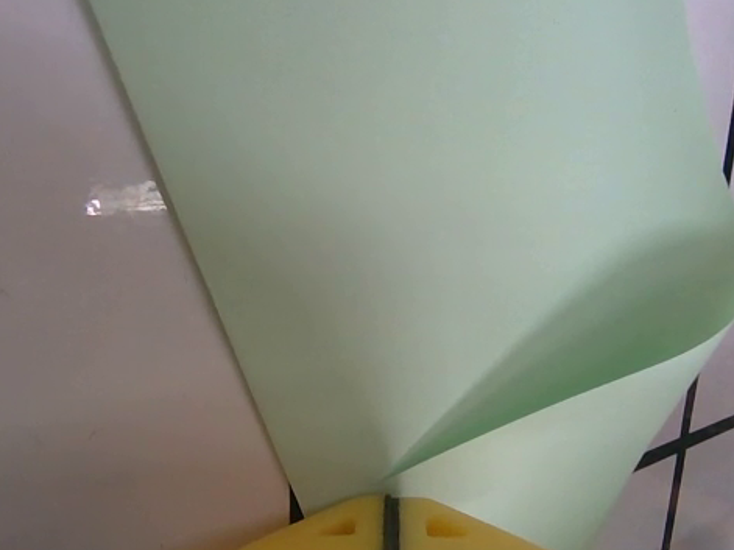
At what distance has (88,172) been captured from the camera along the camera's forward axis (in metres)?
0.063

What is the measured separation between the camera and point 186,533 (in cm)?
7.6

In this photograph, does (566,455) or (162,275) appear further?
(566,455)

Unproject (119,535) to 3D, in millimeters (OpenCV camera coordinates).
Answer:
(-29, 31, 72)

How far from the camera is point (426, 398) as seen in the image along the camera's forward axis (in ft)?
0.308

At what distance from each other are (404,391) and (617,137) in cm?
5.9

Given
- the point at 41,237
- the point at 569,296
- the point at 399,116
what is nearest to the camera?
the point at 41,237

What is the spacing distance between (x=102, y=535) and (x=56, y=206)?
1.49 inches

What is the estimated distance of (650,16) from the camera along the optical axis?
0.348ft

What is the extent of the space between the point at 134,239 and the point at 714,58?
0.369 ft

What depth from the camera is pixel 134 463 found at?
71 mm

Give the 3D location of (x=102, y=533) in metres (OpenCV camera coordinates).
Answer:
(-0.031, 0.030, 0.070)

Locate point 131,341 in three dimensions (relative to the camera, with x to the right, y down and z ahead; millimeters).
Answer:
(-26, 7, 68)

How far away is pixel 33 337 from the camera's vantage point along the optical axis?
2.48 inches

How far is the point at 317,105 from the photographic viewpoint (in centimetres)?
7.6

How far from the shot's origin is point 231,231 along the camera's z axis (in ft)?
0.237

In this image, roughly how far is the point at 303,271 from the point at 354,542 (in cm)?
3.4

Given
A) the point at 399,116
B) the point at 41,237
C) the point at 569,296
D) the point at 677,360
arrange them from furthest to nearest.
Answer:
1. the point at 677,360
2. the point at 569,296
3. the point at 399,116
4. the point at 41,237

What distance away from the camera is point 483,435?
10.3cm

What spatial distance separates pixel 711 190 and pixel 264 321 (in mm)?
101

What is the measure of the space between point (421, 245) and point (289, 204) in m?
0.022

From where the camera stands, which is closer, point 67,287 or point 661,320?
point 67,287

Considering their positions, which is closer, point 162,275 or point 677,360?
point 162,275
